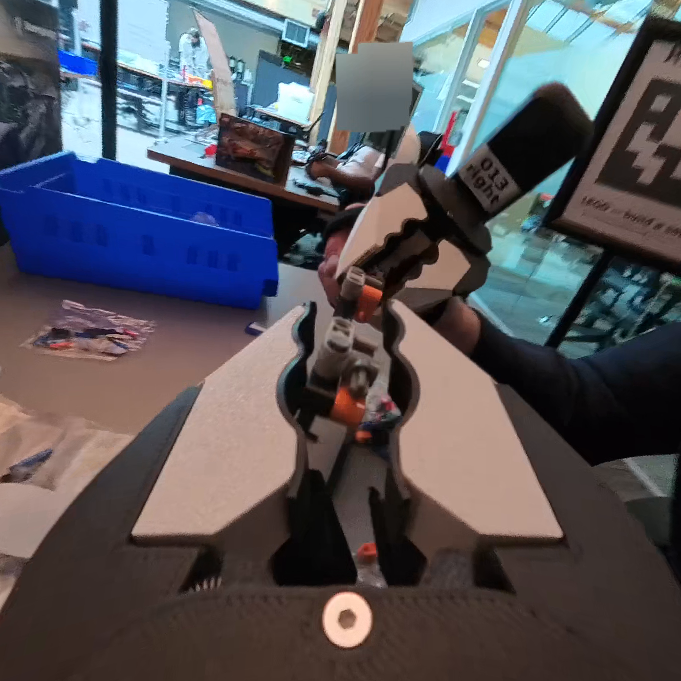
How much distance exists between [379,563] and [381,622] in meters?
0.241

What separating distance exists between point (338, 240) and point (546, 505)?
293mm

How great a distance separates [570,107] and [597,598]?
0.805 feet

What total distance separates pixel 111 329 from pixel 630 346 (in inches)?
21.50

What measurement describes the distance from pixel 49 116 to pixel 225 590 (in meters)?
0.684

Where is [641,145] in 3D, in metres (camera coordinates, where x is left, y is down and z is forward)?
(-0.474, -0.303, 0.610)

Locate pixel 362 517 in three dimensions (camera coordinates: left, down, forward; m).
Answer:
(-0.017, 0.132, 0.289)

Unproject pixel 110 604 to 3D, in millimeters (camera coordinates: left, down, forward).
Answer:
(32, 37, 55)

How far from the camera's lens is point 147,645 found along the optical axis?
0.047 m

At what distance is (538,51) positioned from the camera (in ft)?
11.840

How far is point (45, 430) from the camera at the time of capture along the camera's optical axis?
10.87 inches

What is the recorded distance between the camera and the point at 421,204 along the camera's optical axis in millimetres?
243

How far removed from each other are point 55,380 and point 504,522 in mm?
368

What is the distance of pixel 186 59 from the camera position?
15.628 feet

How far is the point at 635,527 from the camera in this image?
0.202 feet

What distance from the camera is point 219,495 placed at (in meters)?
0.068

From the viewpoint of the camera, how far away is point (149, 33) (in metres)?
4.404

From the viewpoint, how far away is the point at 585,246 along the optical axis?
4142 mm
